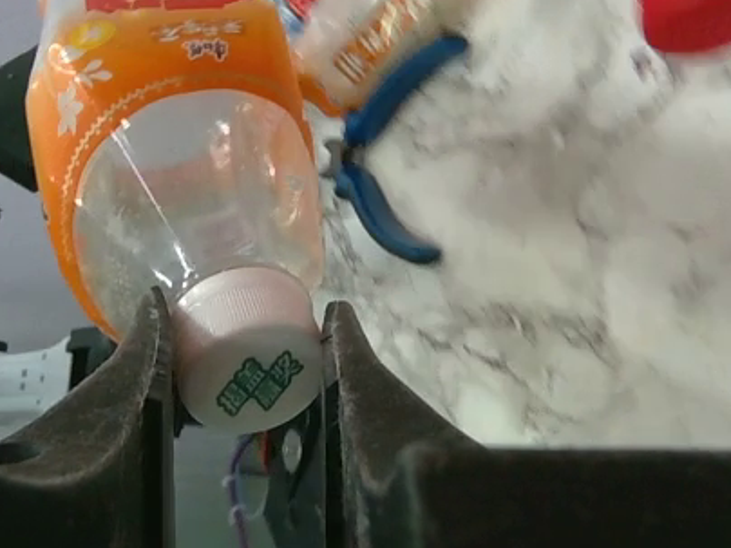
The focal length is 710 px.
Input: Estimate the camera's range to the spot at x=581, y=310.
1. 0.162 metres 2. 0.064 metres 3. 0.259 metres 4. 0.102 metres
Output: 3.
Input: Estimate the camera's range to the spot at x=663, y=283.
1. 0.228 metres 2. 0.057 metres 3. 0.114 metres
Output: 1.
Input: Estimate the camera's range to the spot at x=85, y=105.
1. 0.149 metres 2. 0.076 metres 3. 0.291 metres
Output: 1.
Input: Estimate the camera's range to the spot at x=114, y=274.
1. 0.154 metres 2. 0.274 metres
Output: 1.
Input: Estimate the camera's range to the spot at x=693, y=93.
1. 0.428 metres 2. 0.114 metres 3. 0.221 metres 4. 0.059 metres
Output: 3.
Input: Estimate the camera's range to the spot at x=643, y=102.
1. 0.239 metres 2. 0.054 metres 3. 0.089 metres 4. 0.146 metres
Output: 1.
